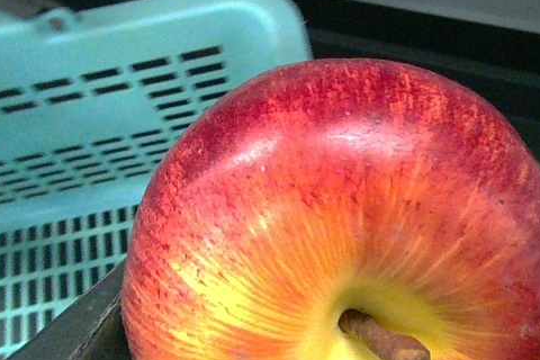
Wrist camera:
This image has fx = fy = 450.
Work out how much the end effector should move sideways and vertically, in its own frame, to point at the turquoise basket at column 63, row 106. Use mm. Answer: 157 to the left / 45 down
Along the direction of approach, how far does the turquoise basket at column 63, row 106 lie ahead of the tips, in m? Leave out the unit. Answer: 0.19
